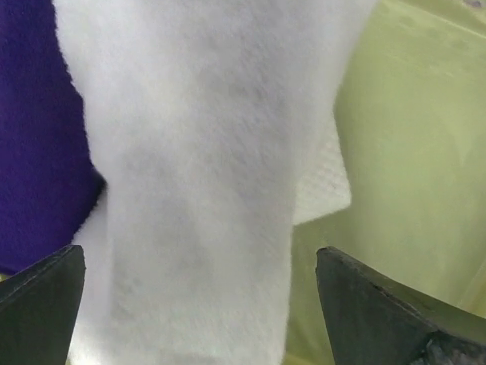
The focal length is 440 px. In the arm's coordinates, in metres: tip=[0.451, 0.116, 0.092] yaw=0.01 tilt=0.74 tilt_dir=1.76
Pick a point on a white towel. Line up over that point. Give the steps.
White towel: pixel (187, 353)
Where the gripper would land: (199, 254)
Offset right in the image ≈ -0.004 m
Offset up in the image ≈ -0.036 m
Image right, in the arm's axes = (cos(yaw), sin(yaw)) = (cos(0.01), sin(0.01)) = (1.000, 0.010)
Image up, in the arm's axes = (-sin(yaw), cos(yaw)) = (-0.010, 1.000)
Move = offset right * image right + offset up * image up = -0.004 * (1.000, 0.010) + (-0.036) * (-0.010, 1.000) = (-0.004, -0.036) m
New position = tip + move = (0.451, 0.116) + (-0.004, -0.036) = (0.447, 0.080) m
Distance to move = sqrt((-0.004)^2 + (-0.036)^2) = 0.036 m
Already lined up (within 0.02 m)? 0.036 >= 0.02, so no
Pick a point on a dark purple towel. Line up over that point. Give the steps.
Dark purple towel: pixel (25, 183)
Where the gripper would land: (199, 254)
Offset right in the image ≈ -0.072 m
Offset up in the image ≈ 0.022 m
Image right, in the arm's axes = (cos(yaw), sin(yaw)) = (cos(0.01), sin(0.01)) = (1.000, 0.010)
Image up, in the arm's axes = (-sin(yaw), cos(yaw)) = (-0.010, 1.000)
Move = offset right * image right + offset up * image up = -0.072 * (1.000, 0.010) + 0.022 * (-0.010, 1.000) = (-0.072, 0.021) m
New position = tip + move = (0.451, 0.116) + (-0.072, 0.021) = (0.379, 0.137) m
Distance to move = sqrt((-0.072)^2 + 0.021^2) = 0.075 m
Already lined up (within 0.02 m)? 0.075 >= 0.02, so no
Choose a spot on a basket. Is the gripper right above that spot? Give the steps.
Basket: pixel (479, 111)
Where the gripper would land: (199, 254)
Offset right in the image ≈ 0.123 m
Offset up in the image ≈ 0.053 m
Image right, in the arm's axes = (cos(yaw), sin(yaw)) = (cos(0.01), sin(0.01)) = (1.000, 0.010)
Image up, in the arm's axes = (-sin(yaw), cos(yaw)) = (-0.010, 1.000)
Move = offset right * image right + offset up * image up = 0.123 * (1.000, 0.010) + 0.053 * (-0.010, 1.000) = (0.122, 0.054) m
New position = tip + move = (0.451, 0.116) + (0.122, 0.054) = (0.573, 0.170) m
Distance to move = sqrt(0.122^2 + 0.054^2) = 0.133 m
Lined up (within 0.02 m)? 0.133 >= 0.02, so no
